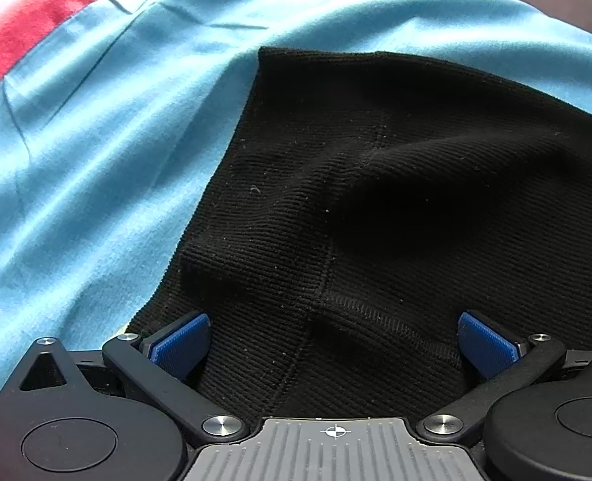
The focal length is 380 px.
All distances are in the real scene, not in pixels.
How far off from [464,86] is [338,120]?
0.065 meters

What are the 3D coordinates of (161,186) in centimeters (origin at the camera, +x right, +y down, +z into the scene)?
(-6.8, -2.6, 17.8)

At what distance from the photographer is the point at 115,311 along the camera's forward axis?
15.5 cm

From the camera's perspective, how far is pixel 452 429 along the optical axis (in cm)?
6.0

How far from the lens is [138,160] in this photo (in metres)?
0.179

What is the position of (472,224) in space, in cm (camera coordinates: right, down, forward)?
(7.0, -0.6, 13.7)

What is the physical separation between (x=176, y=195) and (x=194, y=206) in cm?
1.3

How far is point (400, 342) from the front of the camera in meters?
0.125

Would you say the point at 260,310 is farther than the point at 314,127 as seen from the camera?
No

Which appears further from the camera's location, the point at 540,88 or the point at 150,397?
the point at 540,88

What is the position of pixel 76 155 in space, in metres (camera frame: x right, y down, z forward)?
(-0.133, -0.048, 0.193)

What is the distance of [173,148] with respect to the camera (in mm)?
180

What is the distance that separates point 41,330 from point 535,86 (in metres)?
0.291

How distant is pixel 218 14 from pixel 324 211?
0.180 metres

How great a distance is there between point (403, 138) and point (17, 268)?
0.217 metres

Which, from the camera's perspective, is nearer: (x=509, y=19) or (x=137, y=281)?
(x=137, y=281)

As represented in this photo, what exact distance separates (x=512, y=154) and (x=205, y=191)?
141 mm

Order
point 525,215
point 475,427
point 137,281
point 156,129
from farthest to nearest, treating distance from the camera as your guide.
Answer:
point 156,129 > point 137,281 > point 525,215 > point 475,427

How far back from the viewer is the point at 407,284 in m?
0.133

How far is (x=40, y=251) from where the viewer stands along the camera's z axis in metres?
0.170

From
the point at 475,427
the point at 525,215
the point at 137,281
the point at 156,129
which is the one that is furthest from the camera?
the point at 156,129

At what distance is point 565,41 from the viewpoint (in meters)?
0.173

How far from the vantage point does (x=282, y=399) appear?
124 mm
